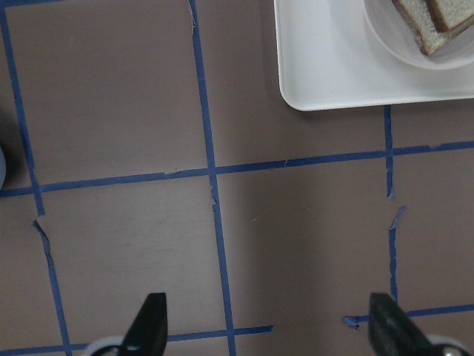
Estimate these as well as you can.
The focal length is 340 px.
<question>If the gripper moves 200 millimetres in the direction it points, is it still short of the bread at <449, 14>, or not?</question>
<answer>yes</answer>
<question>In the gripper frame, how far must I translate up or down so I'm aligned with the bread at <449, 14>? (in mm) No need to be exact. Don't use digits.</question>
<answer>up: two hundred twenty-seven millimetres</answer>
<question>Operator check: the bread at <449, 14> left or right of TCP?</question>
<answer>right</answer>
